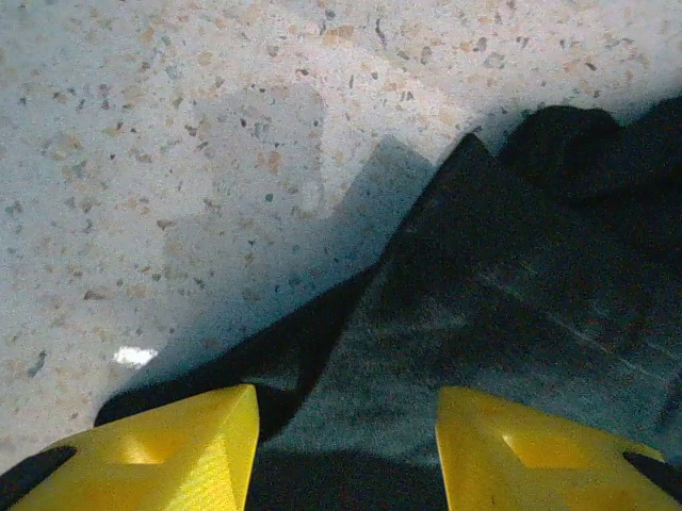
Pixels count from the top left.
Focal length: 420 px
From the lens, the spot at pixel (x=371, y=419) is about 113 mm away.
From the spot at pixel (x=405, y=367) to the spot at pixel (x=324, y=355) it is 21 mm.
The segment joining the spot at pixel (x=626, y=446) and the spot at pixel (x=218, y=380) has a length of 91 mm.
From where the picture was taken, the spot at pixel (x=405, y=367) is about 106 mm away.
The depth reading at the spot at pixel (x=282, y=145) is 103 mm.
